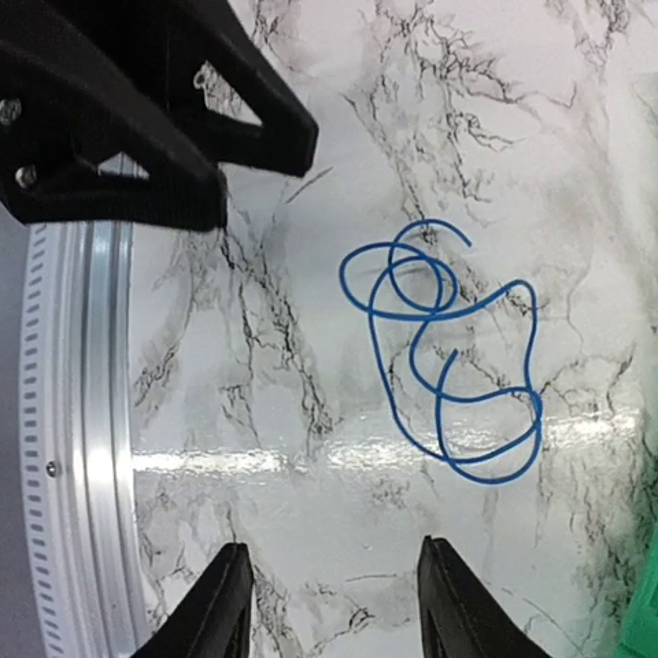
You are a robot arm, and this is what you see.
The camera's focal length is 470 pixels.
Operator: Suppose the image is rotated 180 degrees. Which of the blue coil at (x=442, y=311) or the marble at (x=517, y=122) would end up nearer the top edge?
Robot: the blue coil
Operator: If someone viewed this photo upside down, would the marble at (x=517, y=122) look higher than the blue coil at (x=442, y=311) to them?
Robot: no
